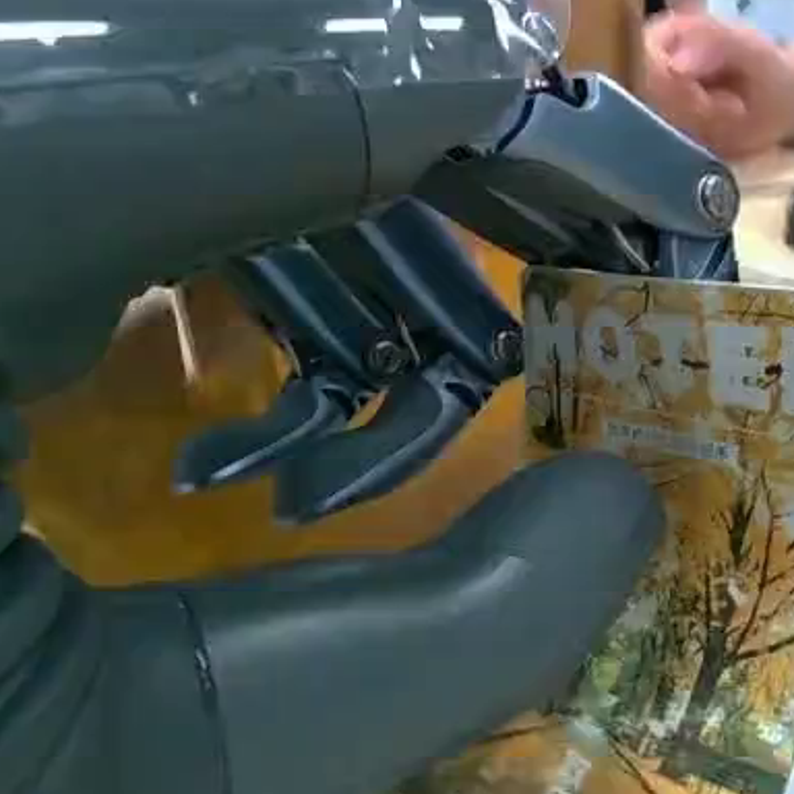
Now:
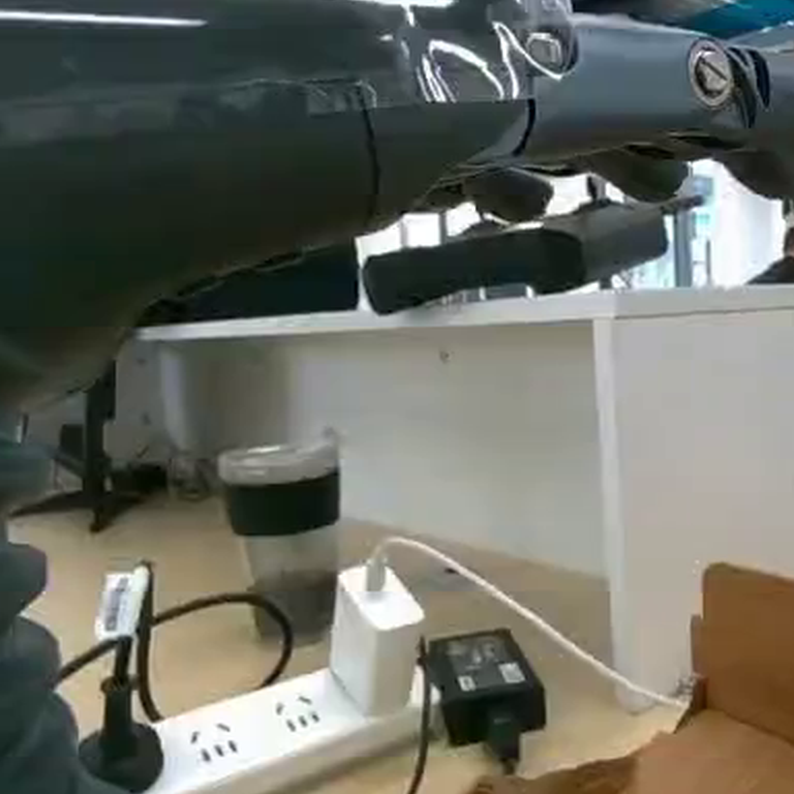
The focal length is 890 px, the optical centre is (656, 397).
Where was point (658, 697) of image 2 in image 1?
hidden
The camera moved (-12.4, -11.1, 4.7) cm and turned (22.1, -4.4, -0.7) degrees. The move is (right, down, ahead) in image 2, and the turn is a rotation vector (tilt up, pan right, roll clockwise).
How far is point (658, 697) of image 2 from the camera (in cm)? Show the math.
In image 1: hidden, so can't triangulate
Depth by eye ≈ 48.3 cm
